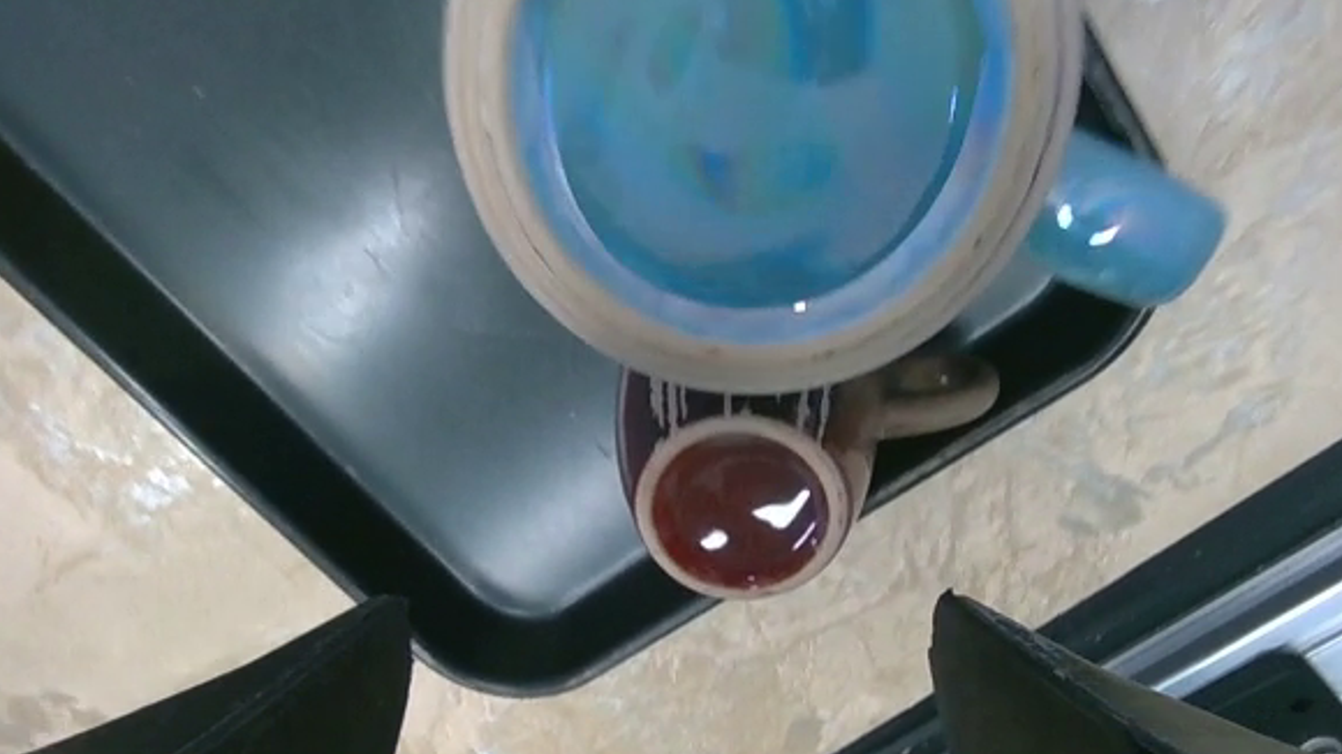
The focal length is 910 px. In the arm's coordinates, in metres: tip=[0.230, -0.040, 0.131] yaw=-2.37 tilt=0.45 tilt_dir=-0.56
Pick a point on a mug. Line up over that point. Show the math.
Mug: at (755, 158)
Spot straight below the gripper: (688, 529)
Error right in the picture ≈ 0.011 m
Error up in the picture ≈ 0.070 m
Picture right, in the arm's axes = (cos(yaw), sin(yaw)) = (cos(-2.37), sin(-2.37)) = (-0.717, -0.697)
Picture up, in the arm's axes = (-sin(yaw), cos(yaw)) = (0.697, -0.717)
Move = error right · picture right + error up · picture up = 0.011 · (-0.717, -0.697) + 0.070 · (0.697, -0.717) = (0.041, -0.058) m
Goal = tip + move = (0.230, -0.040) + (0.041, -0.058) = (0.271, -0.098) m
Distance to move = √(0.041² + (-0.058)²) = 0.071 m
Lined up before moving (within 0.02 m)? 0.071 ≥ 0.02, so no
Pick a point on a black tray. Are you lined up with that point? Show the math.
Black tray: at (183, 135)
Spot straight below the gripper: (688, 529)
Error right in the picture ≈ -0.142 m
Error up in the picture ≈ 0.067 m
Picture right, in the arm's axes = (cos(yaw), sin(yaw)) = (cos(-2.37), sin(-2.37)) = (-0.717, -0.697)
Picture up, in the arm's axes = (-sin(yaw), cos(yaw)) = (0.697, -0.717)
Move = error right · picture right + error up · picture up = -0.142 · (-0.717, -0.697) + 0.067 · (0.697, -0.717) = (0.149, 0.051) m
Goal = tip + move = (0.230, -0.040) + (0.149, 0.051) = (0.379, 0.011) m
Distance to move = √(0.149² + 0.051²) = 0.157 m
Lined up (within 0.02 m)? 0.157 ≥ 0.02, so no
